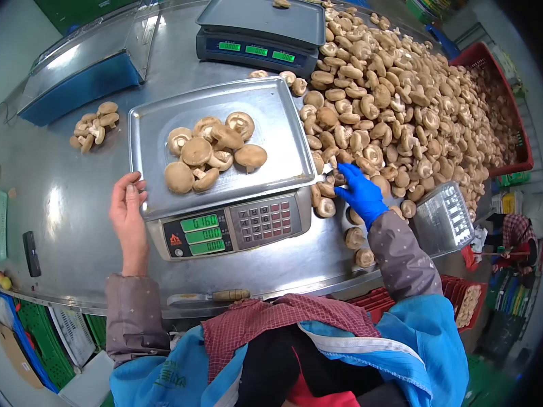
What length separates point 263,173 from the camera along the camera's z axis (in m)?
0.373

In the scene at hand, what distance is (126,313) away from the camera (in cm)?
21.1

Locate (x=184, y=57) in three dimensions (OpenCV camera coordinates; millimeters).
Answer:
(-246, -443, 470)

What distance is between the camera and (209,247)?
0.418m

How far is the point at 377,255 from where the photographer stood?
0.375 metres

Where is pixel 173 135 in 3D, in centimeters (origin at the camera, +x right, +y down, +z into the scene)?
(-16.4, -11.8, 31.4)

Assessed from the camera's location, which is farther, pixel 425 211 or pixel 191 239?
pixel 425 211

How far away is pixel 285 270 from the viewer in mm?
476

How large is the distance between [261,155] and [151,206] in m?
0.216

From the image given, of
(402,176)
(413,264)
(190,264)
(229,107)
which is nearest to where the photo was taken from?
(413,264)

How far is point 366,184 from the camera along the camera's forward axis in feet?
1.304

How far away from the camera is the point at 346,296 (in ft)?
4.274

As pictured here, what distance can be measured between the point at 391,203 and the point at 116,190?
0.652 meters

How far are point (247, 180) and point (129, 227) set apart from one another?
21.3 centimetres

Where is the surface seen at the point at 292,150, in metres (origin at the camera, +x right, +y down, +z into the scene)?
(0.041, -0.099, 0.384)

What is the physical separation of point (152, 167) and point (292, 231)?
313mm

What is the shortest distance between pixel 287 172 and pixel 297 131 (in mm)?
82

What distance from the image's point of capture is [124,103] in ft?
1.422

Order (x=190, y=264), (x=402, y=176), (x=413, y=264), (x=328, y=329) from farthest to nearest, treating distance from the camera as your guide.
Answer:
(x=402, y=176)
(x=190, y=264)
(x=413, y=264)
(x=328, y=329)

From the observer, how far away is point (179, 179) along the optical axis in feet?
0.999

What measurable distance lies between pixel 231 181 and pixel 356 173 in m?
0.263

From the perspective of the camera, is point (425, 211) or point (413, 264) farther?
point (425, 211)
